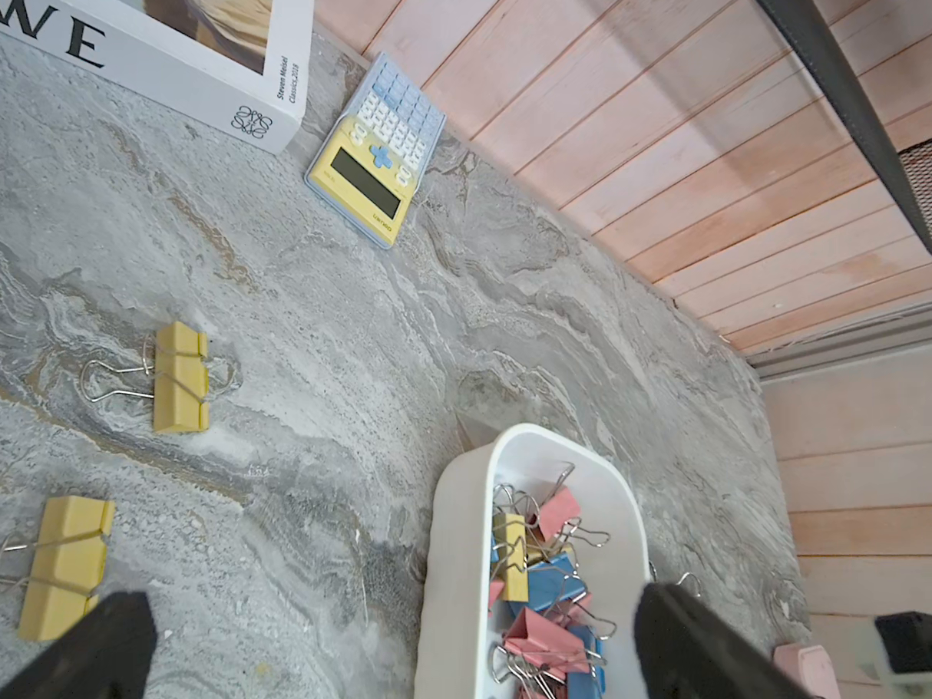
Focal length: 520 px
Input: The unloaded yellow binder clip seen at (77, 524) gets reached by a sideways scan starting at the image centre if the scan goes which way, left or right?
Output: Left
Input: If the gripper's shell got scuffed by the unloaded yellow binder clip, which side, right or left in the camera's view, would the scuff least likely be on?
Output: Right
